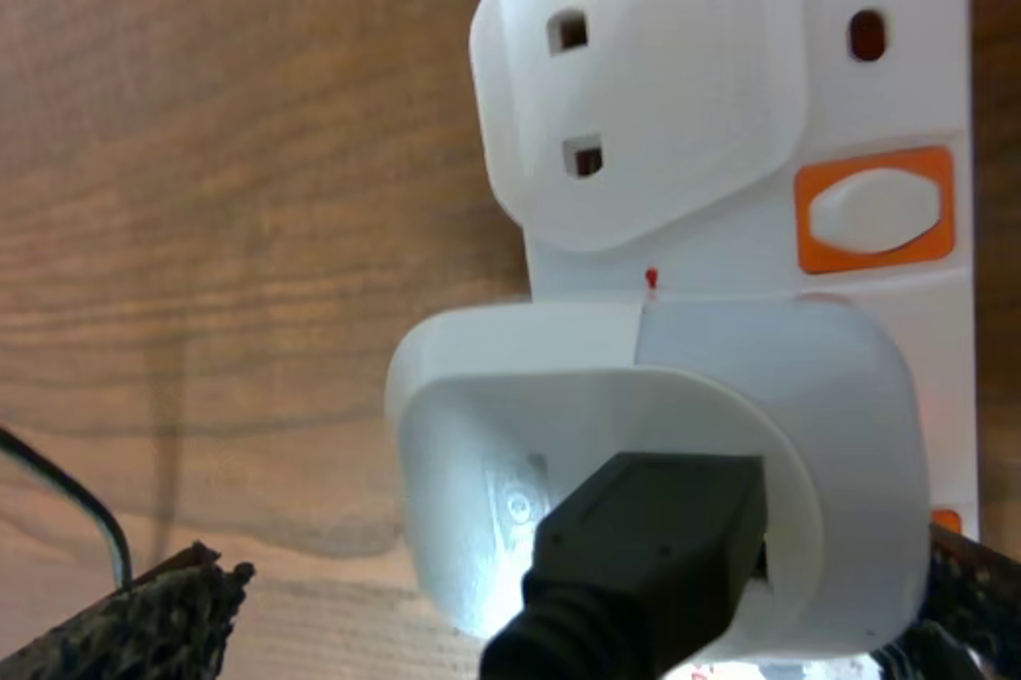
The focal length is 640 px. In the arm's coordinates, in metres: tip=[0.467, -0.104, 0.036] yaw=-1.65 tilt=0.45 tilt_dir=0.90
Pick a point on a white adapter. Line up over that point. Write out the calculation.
White adapter: pixel (726, 136)
Going straight down, the gripper lands at: (512, 583)
Gap right in the image: about 0.025 m
Gap up in the image: about 0.065 m
Image right, in the arm's axes = (cos(yaw), sin(yaw)) = (cos(-1.65), sin(-1.65)) = (-0.079, -0.997)
Image up, in the arm's axes = (-sin(yaw), cos(yaw)) = (0.997, -0.079)
Move = gap right * image right + gap up * image up = 0.025 * (-0.079, -0.997) + 0.065 * (0.997, -0.079) = (0.063, -0.030) m
Target = tip + move = (0.467, -0.104) + (0.063, -0.030) = (0.530, -0.134) m
Distance to move = sqrt(0.063^2 + (-0.030)^2) = 0.070 m
Lined up already (within 0.02 m)? 0.070 >= 0.02, so no
